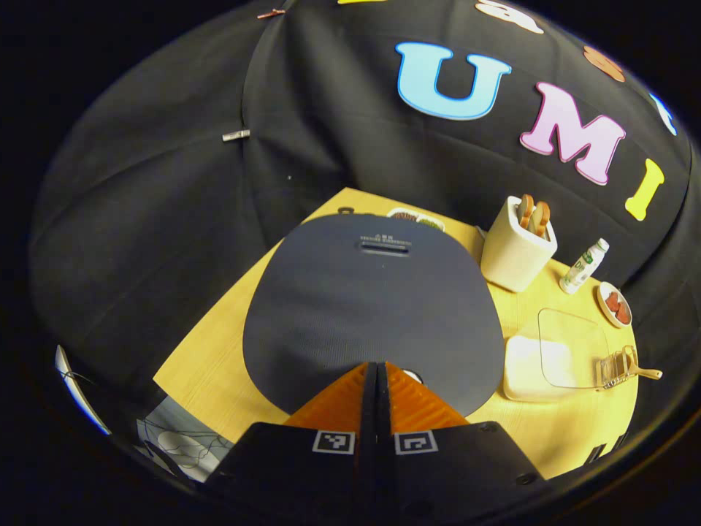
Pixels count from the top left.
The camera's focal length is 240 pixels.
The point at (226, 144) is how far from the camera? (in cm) Somewhere near 63.1 centimetres.
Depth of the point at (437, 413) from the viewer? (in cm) The depth is 7.9 centimetres.
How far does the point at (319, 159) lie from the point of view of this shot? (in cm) 73.8 centimetres.
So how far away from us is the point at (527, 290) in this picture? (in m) Roughly 0.466 metres.
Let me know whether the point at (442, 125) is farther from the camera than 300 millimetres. Yep.
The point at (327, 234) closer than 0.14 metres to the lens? Nope.
